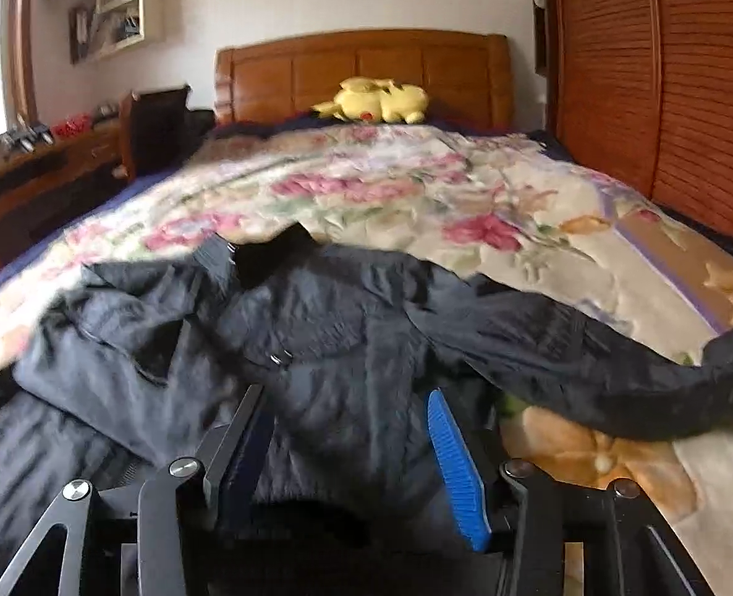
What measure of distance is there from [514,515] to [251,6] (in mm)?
2187

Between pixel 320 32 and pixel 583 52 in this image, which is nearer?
pixel 583 52

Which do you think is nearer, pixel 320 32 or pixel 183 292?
pixel 183 292

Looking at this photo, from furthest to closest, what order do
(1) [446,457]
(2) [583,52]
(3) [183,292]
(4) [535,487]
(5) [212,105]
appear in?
(5) [212,105], (2) [583,52], (3) [183,292], (1) [446,457], (4) [535,487]

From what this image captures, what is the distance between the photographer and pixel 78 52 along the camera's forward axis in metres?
1.397

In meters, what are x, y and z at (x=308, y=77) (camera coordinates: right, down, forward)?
(-0.264, -1.033, 1.616)

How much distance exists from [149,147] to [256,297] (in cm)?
121.8

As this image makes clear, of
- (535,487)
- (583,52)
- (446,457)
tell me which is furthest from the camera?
(583,52)

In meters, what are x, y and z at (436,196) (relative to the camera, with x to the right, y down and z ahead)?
(0.129, -0.187, 0.705)

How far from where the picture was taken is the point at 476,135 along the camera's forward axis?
1415 millimetres

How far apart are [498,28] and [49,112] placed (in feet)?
7.648

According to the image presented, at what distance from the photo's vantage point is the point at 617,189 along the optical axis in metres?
0.610

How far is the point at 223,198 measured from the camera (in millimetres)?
774

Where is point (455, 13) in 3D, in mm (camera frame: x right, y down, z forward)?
(442, -1368, 1489)

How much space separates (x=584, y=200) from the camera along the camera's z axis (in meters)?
0.613

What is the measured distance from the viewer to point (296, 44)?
5.140 feet

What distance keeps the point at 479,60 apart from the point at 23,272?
6.173 ft

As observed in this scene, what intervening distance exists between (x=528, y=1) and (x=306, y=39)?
1.126 meters

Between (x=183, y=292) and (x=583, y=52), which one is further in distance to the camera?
(x=583, y=52)

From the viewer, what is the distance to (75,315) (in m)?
0.324

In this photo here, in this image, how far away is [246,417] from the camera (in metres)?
0.092

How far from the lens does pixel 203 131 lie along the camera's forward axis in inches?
64.26

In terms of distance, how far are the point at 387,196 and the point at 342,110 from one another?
0.980 meters
